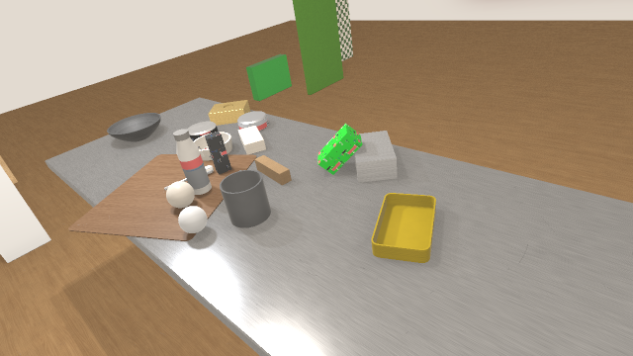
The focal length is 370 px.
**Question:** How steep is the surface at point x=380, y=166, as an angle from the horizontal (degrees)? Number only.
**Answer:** 90

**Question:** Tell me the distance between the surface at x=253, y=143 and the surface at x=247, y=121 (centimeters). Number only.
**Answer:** 13.6

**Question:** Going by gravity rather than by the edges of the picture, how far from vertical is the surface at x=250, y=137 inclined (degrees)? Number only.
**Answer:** 89

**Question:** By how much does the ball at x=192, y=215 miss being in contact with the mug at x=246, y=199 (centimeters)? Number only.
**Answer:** 3.8

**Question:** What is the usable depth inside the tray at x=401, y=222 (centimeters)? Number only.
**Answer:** 2.3

